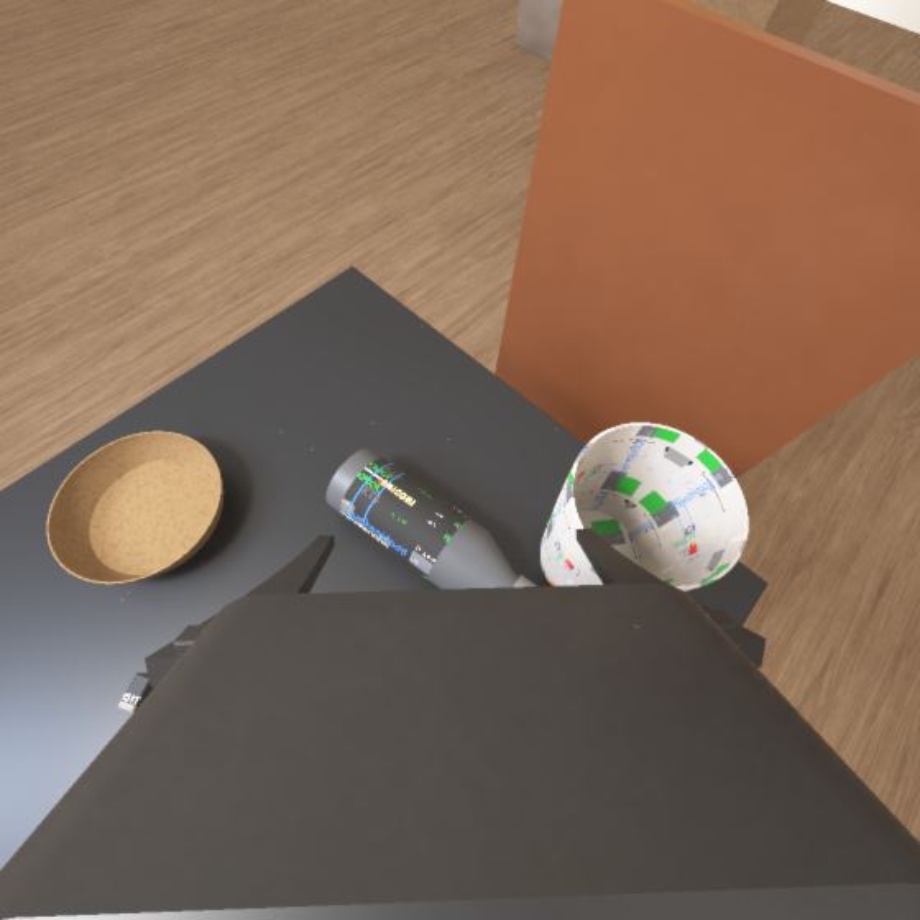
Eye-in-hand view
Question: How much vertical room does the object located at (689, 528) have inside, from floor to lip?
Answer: Approximately 0.123 m

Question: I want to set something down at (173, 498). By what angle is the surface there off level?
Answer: Approximately 0 degrees

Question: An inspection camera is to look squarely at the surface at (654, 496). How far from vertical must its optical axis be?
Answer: Approximately 86 degrees

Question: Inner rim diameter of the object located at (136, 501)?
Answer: Approximately 0.119 m

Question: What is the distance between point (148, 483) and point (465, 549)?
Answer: Approximately 0.273 m

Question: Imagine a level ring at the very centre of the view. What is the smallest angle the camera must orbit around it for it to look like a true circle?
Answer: Approximately 27 degrees

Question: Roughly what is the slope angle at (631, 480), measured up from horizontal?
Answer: Approximately 86 degrees

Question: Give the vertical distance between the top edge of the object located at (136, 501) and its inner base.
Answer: Approximately 0.026 m

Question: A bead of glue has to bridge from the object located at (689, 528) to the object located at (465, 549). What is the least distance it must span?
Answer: Approximately 0.016 m

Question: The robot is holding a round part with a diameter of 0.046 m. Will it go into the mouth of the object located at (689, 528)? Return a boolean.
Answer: True

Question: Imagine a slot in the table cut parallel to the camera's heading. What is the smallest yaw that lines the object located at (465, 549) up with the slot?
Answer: Approximately 59 degrees

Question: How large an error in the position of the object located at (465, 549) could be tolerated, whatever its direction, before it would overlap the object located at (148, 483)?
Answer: Approximately 0.080 m

